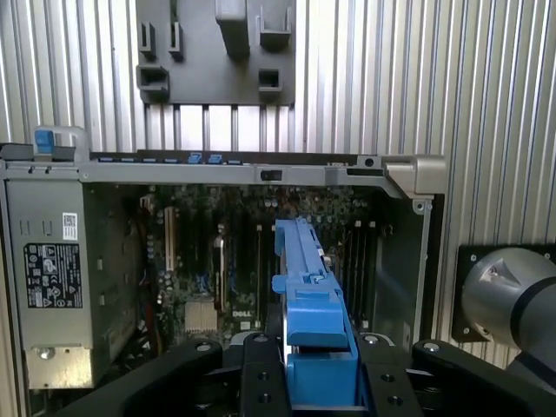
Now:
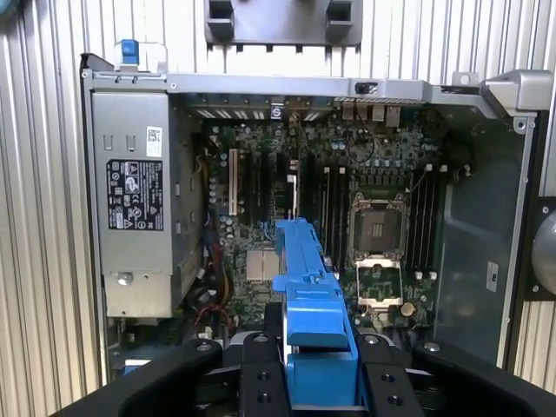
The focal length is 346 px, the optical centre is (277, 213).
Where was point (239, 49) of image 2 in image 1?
[176, 109]
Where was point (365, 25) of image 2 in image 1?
[298, 85]
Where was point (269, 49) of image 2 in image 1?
[205, 109]
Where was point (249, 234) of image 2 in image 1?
[188, 286]
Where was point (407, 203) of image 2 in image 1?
[340, 256]
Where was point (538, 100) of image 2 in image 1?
[433, 185]
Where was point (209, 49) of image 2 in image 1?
[147, 107]
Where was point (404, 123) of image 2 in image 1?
hidden
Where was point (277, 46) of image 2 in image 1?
[213, 106]
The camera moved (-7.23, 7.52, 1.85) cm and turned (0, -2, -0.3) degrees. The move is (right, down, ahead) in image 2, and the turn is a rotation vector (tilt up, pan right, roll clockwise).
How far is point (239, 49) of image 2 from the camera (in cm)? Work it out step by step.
Match in image 1: (176, 109)
Lens distortion: small
Without the rotation = (176, 109) rotated by (0, 2, 0.3) degrees = (190, 109)
Shift in y = 109 - 49 = 60 px
Pixels from centre = 109 - 213 = -104 px
Depth = (focal length × move down - pixels from centre × move ahead) / shift = (346 × 7.52 - (-104) × 1.85) / 60 = (2601.92 - (-192.4)) / 60 = 2794.32 / 60 = 46.6 cm
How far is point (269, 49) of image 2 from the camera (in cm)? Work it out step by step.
Match in image 1: (205, 109)
Lens distortion: small
Without the rotation = (205, 109) rotated by (0, 2, 0.3) degrees = (218, 109)
Shift in y = 109 - 49 = 60 px
Pixels from centre = 109 - 213 = -104 px
Depth = (focal length × move down - pixels from centre × move ahead) / shift = (346 × 7.52 - (-104) × 1.85) / 60 = (2601.92 - (-192.4)) / 60 = 2794.32 / 60 = 46.6 cm
